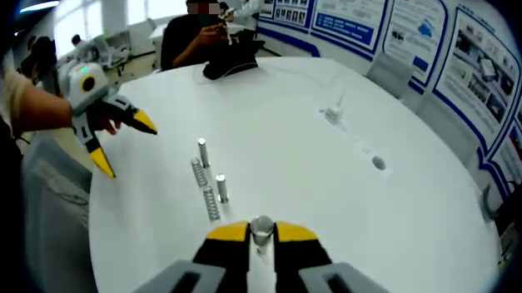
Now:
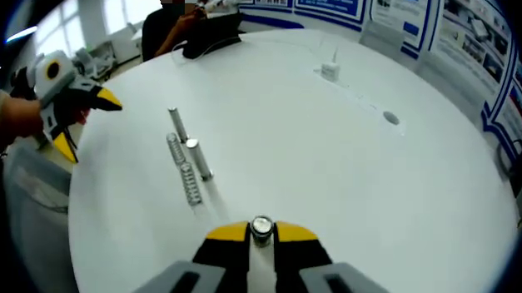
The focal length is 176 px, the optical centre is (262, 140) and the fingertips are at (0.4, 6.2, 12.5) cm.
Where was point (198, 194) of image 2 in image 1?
[217, 212]
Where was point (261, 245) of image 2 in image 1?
[261, 246]
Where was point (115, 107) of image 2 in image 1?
[150, 131]
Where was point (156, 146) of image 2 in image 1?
[178, 163]
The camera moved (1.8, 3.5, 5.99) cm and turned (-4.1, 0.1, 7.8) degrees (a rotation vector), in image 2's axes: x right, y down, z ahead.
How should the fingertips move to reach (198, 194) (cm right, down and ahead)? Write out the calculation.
Match in image 1: (217, 212)
Lens distortion: small
Without the rotation = (217, 212) rotated by (4.1, -0.1, -7.8) degrees = (227, 203)
Shift in x = 227 - 198 = 29 px
Pixels from centre = 227 - 262 = -35 px
Depth = (focal length · move right - pixels from centre · move ahead) / shift = (176 · 1.8 - (-35) · 5.99) / 29 = (316.8 - (-209.65)) / 29 = 526.45 / 29 = 18.2 cm
Right of the camera ≈ -7.2 cm
Down from the camera ≈ 6.2 cm
From the fingertips = (right, down, depth) - fingertips = (-7.2, 6.2, 18.2) - (0.4, 6.2, 12.5) = (-7.6, 0.0, 5.7) cm
Would closing now pinch that exact spot? no
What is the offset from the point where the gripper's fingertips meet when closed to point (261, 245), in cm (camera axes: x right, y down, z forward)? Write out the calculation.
Match in image 1: (261, 246)
Lens distortion: too large to triangulate
Depth by eye ≈ 13.6 cm
Right of the camera ≈ -0.1 cm
Down from the camera ≈ 9.4 cm
From the fingertips = (right, down, depth) - fingertips = (-0.1, 9.4, 13.6) - (0.4, 6.2, 12.5) = (-0.5, 3.2, 1.1) cm
Would closing now pinch that exact spot? no
